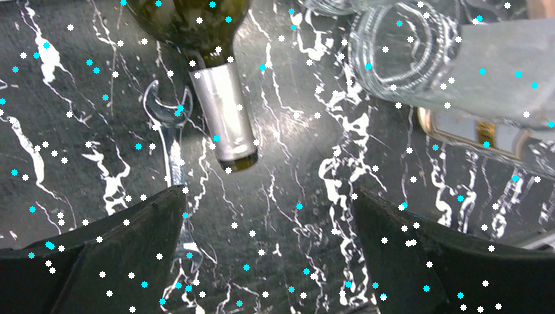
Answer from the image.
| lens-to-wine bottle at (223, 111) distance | 17 cm |
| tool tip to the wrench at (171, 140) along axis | 7 cm |
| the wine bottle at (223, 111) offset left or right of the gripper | left: 3 cm |
